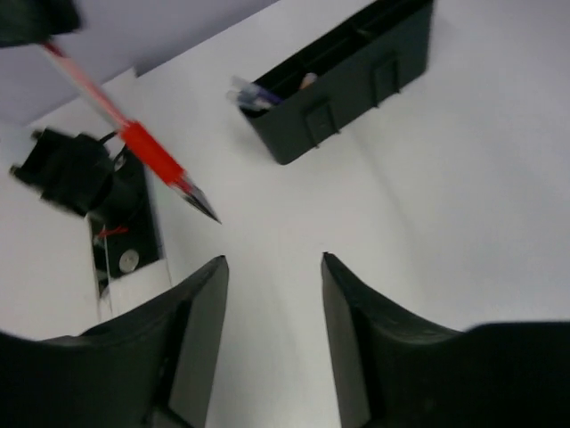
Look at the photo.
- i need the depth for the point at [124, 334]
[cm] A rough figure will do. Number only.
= 7
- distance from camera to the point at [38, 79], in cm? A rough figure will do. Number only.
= 60
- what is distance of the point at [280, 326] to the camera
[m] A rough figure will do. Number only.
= 0.37
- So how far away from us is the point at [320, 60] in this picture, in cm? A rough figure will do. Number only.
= 41
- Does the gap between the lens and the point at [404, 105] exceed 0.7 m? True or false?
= False.
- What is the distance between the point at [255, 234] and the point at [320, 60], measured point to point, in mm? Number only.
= 217
